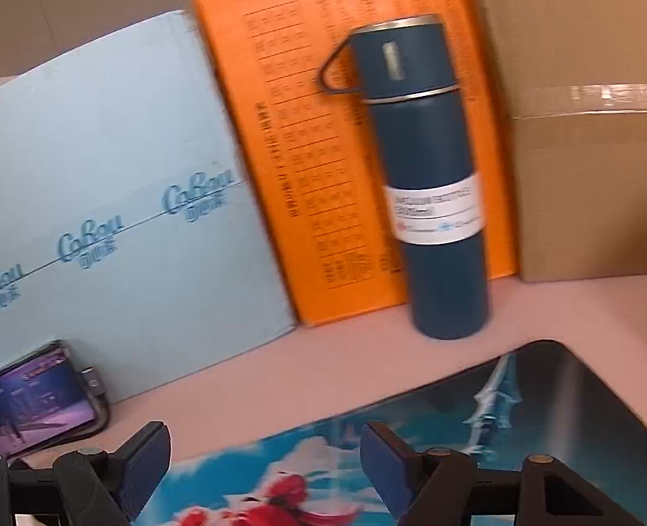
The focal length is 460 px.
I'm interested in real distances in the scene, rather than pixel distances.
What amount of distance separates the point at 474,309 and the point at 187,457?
229 mm

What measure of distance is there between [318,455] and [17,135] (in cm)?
30.0

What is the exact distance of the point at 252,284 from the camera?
36.9 centimetres

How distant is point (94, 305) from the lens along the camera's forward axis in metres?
0.33

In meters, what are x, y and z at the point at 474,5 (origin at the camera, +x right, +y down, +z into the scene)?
(0.119, -0.197, 0.301)

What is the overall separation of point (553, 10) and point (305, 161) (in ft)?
0.73

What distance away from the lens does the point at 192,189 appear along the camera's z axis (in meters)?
0.33

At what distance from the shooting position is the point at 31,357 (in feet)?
1.02

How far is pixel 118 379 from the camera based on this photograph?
0.35 meters

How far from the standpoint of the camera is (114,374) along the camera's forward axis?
1.145 feet

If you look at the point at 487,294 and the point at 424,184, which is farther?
the point at 487,294

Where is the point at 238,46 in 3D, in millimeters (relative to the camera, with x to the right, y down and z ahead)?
(-56, -158, 306)

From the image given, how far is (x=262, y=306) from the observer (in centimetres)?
37.9

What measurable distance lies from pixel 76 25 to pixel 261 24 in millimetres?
4043

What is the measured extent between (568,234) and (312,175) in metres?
0.21

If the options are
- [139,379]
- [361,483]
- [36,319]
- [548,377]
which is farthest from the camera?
[139,379]

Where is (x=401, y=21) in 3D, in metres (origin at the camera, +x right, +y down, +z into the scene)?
(0.049, -0.141, 0.242)

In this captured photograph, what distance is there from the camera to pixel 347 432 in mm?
272

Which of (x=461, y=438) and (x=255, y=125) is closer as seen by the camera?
(x=461, y=438)

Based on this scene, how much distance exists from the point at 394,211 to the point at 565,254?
0.16 m

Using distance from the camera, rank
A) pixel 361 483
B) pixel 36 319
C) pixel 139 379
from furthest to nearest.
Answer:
pixel 139 379 > pixel 36 319 > pixel 361 483

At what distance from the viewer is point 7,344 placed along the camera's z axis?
0.31 meters

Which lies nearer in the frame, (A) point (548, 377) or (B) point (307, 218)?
(A) point (548, 377)
